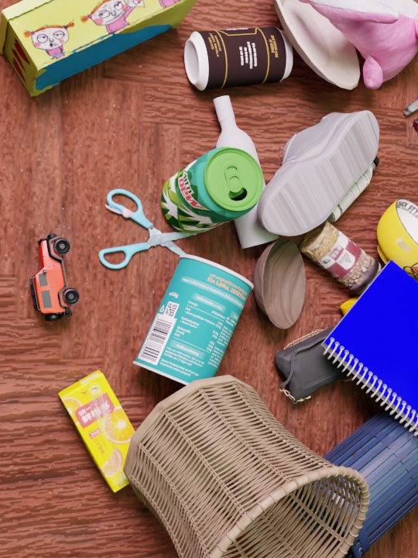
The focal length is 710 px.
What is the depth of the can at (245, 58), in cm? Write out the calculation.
Edges: (184, 61), (293, 54)
Actual size ≈ 14.2 cm
Size in pixels = √((293 − 184)² + (61 − 54)²) = 109 px
Depth = focal length × actual size ÷ size in pixels = 710 × 14.2 ÷ 109 = 92.5 cm
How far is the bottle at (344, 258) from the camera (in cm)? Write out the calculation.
Edges: (308, 233), (371, 282)
Actual size ≈ 11.0 cm
Size in pixels = √((371 − 308)² + (282 − 233)²) = 80 px
Depth = focal length × actual size ÷ size in pixels = 710 × 11.0 ÷ 80 = 97.6 cm
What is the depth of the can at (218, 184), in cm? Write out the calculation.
Edges: (165, 219), (260, 165)
Actual size ≈ 13.2 cm
Size in pixels = √((260 − 165)² + (219 − 165)²) = 109 px
Depth = focal length × actual size ÷ size in pixels = 710 × 13.2 ÷ 109 = 86.0 cm
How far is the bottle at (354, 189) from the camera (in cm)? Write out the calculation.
Edges: (379, 160), (328, 221)
Actual size ≈ 11.2 cm
Size in pixels = √((379 − 328)² + (221 − 160)²) = 80 px
Depth = focal length × actual size ÷ size in pixels = 710 × 11.2 ÷ 80 = 99.4 cm
